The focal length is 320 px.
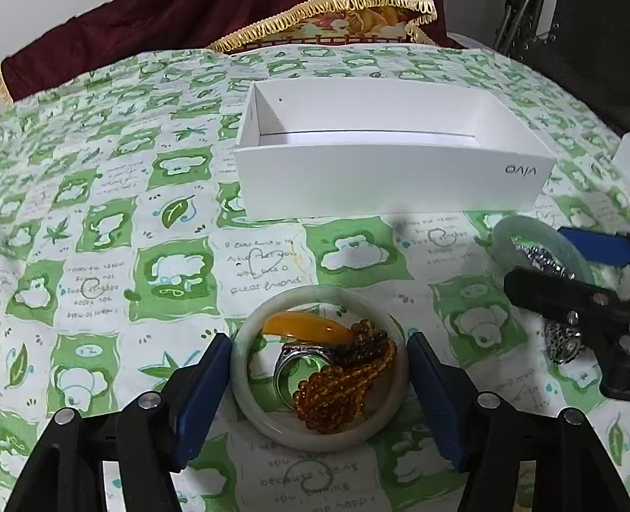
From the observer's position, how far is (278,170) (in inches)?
5.59

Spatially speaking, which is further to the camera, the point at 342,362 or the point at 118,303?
the point at 118,303

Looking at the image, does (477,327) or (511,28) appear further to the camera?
(511,28)

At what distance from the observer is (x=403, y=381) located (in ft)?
0.35

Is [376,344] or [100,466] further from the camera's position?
[376,344]

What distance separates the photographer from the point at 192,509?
3.12 inches

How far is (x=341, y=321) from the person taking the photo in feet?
0.43

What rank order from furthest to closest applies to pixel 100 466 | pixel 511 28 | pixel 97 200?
pixel 511 28 → pixel 97 200 → pixel 100 466

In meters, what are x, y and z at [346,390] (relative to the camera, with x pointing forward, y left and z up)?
(0.098, -0.010, -0.045)

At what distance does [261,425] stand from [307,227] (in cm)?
10.0

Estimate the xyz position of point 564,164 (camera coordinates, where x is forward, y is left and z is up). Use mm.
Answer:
(219, -235, 87)

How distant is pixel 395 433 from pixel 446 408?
0.120 feet

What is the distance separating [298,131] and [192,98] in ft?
0.48

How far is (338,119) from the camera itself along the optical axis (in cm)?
22.1

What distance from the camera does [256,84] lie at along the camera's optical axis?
0.623ft

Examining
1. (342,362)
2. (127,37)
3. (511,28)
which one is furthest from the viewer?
(511,28)

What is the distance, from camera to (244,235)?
15.9 cm

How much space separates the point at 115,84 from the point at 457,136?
436 mm

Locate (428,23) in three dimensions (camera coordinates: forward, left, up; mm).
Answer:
(396, -187, 389)

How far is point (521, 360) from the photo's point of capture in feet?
0.38

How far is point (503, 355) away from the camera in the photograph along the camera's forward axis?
0.389ft

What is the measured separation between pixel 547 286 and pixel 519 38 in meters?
0.84

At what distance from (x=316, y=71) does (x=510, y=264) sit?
291 millimetres
